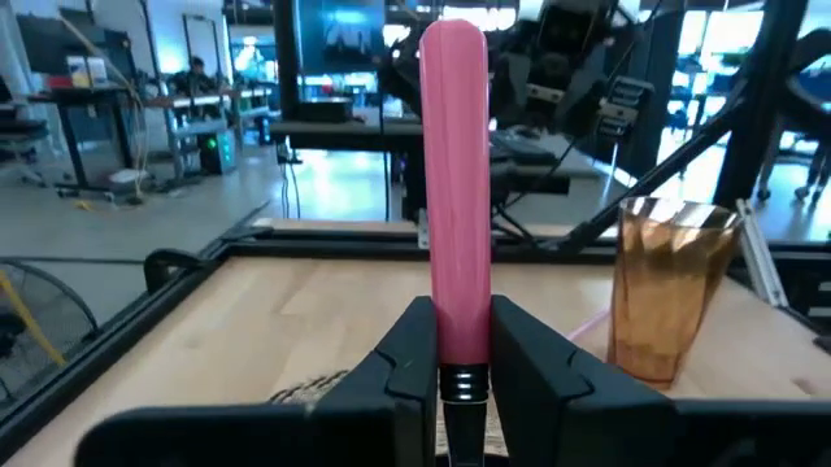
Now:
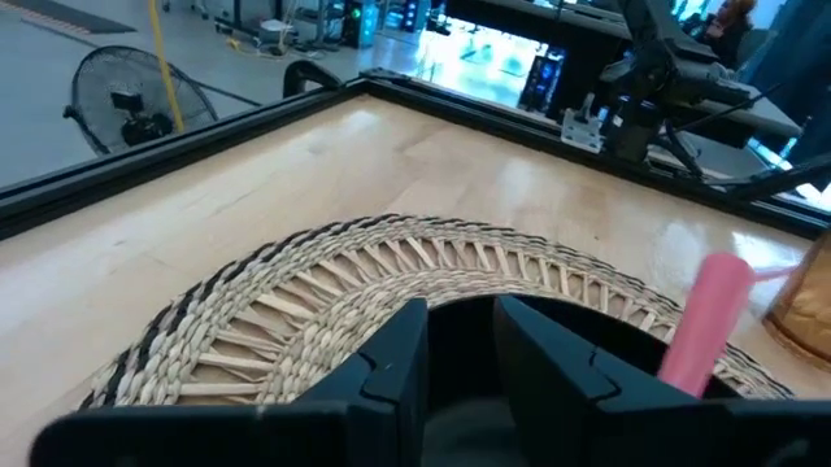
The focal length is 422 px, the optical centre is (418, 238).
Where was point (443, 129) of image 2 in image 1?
[314, 270]
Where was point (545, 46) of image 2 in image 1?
[383, 151]
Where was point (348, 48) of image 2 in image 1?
[212, 176]
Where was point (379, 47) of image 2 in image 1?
[244, 167]
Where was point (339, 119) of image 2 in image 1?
[211, 297]
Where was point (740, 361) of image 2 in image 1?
hidden
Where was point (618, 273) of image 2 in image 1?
hidden
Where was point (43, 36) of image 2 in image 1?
out of view
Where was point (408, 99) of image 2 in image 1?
[275, 250]
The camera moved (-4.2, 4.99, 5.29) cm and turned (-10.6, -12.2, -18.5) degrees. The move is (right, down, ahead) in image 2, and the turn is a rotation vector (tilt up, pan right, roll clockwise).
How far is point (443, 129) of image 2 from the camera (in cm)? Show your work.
Same point in image 1: (314, 270)
Lens distortion: small
Without the rotation = (314, 270) rotated by (10.6, 12.2, 18.5) degrees = (412, 173)
Parallax in y = 173 − 129 = 44 px
Pixels from centre = 173 − 238 = -65 px
Depth = (focal length × move down − pixels from centre × move ahead) / parallax = (422 × 4.99 − (-65) × 5.29) / 44 = (2105.78 − (-343.85)) / 44 = 2449.63 / 44 = 55.7 cm
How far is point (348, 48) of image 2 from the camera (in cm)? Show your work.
Same point in image 1: (212, 176)
Lens distortion: small
Without the rotation = (212, 176) rotated by (10.6, 12.2, 18.5) degrees = (346, 53)
Parallax in y = 53 − 48 = 5 px, too small to triangulate
Estimated depth ≈ 462.9 cm
